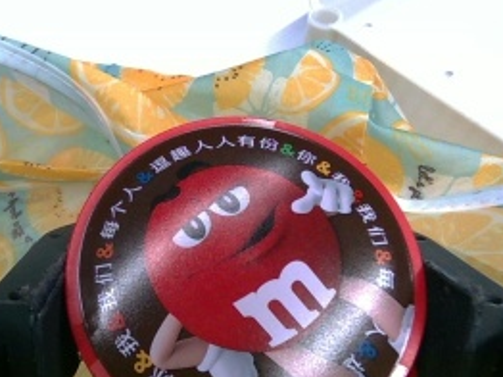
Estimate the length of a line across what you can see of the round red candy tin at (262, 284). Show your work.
Physical size ≈ 6.4 cm
Edges: (68, 284), (423, 284)
Size in the image = 423 − 68 = 355 px
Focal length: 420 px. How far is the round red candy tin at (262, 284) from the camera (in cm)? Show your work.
Distance from the camera = focal length × physical size / size in the image = 420 × 6.4 / 355 = 7.6 cm
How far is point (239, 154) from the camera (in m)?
0.086
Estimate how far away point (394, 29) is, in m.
0.248
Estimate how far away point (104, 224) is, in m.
0.080
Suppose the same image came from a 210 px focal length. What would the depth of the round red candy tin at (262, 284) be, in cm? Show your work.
Distance from the camera = focal length × physical size / size in the image = 210 × 6.4 / 355 = 3.8 cm
